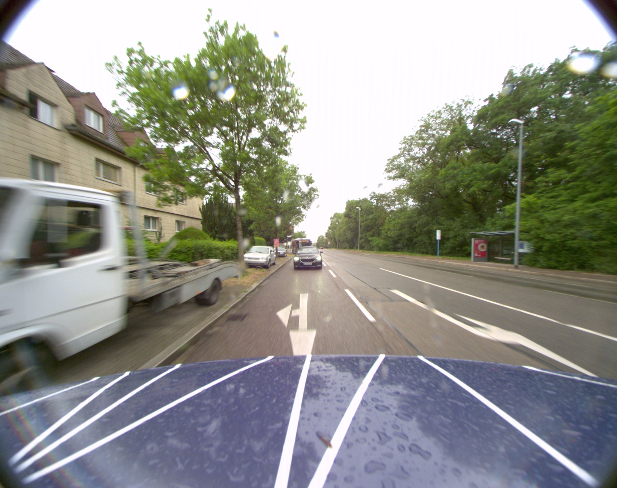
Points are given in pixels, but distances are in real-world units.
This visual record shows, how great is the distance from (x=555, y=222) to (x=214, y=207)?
25.4 meters

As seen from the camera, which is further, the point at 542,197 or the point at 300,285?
the point at 542,197

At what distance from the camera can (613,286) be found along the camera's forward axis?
8495 millimetres

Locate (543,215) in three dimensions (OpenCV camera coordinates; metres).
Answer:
(16.30, -2.15, 15.09)

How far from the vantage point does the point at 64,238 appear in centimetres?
236

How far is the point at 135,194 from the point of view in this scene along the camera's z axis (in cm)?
1402

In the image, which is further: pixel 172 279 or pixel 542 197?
pixel 542 197

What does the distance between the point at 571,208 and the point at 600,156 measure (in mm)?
3178

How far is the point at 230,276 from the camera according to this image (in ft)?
21.4

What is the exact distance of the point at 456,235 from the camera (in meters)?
26.6

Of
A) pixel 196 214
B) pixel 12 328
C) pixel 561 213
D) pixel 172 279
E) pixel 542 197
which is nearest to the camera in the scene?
pixel 12 328

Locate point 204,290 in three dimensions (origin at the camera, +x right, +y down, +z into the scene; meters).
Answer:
(-2.38, 1.00, 4.90)

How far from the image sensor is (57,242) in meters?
2.52

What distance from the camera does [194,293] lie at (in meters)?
4.44

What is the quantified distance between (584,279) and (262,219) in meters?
21.1

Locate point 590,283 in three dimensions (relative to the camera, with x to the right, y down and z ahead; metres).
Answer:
(11.89, 1.57, 9.18)

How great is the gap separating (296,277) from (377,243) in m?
35.4

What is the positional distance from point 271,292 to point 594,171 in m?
23.3

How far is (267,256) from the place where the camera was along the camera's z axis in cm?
1394

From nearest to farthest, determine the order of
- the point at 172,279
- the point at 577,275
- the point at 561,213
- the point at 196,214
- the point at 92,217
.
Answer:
the point at 92,217 < the point at 172,279 < the point at 577,275 < the point at 561,213 < the point at 196,214

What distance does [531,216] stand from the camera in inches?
635

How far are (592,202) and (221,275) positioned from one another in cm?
2042
